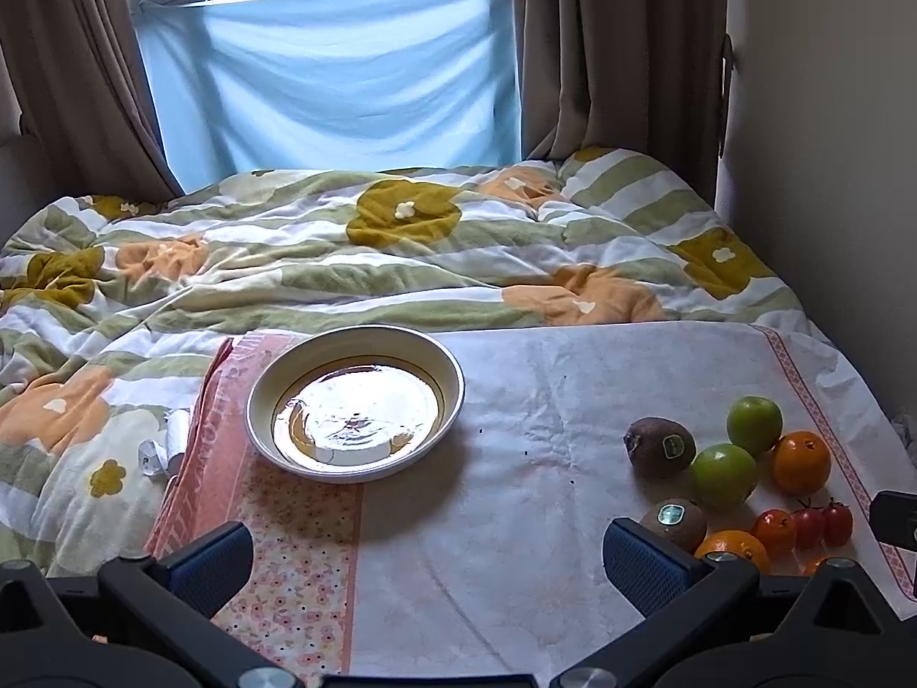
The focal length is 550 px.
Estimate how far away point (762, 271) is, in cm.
91.7
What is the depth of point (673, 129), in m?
1.359
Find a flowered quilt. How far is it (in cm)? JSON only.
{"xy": [15, 454], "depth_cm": 70.1}
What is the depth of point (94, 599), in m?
0.084
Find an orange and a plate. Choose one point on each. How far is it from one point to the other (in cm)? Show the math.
Orange: pixel (799, 457), depth ~ 38.5 cm
Plate: pixel (352, 404), depth ~ 51.6 cm
Gap in the image plane ~ 39.0 cm
Depth gap = 51.6 - 38.5 = 13.1 cm
Straight-line distance = sqrt(gap in the image plane**2 + depth gap**2) = sqrt(39.0**2 + 13.1**2) = 41.1 cm
